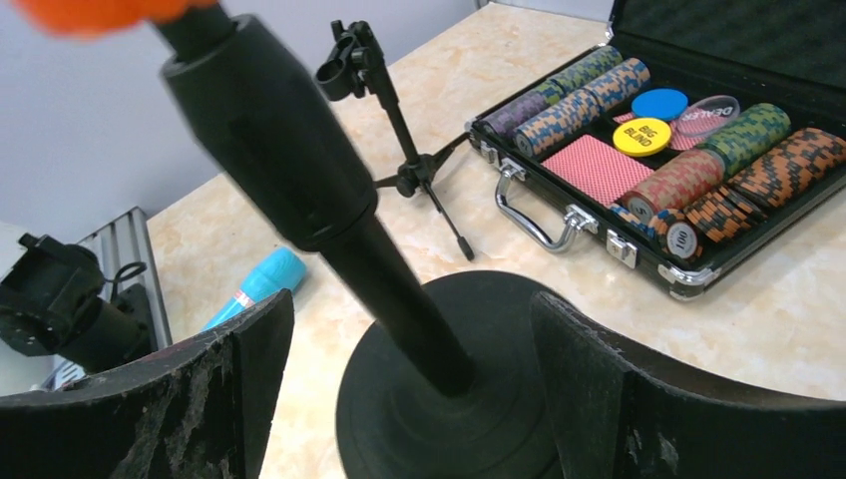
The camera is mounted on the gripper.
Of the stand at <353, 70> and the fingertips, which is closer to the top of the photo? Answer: The stand at <353, 70> is closer to the top edge than the fingertips.
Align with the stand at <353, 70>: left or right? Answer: Hmm, left.
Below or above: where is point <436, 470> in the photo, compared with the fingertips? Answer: Point <436, 470> appears below the fingertips in the photo.
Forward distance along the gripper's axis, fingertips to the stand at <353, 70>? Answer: Roughly 25.1 centimetres.
